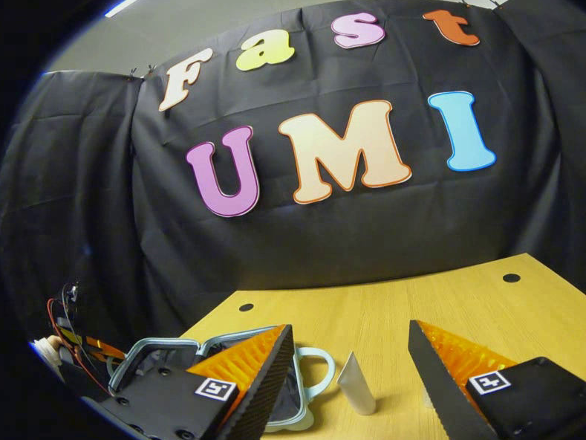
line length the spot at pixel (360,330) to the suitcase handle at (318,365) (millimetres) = 151
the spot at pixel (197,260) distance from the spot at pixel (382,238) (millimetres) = 761
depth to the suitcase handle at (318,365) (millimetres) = 418
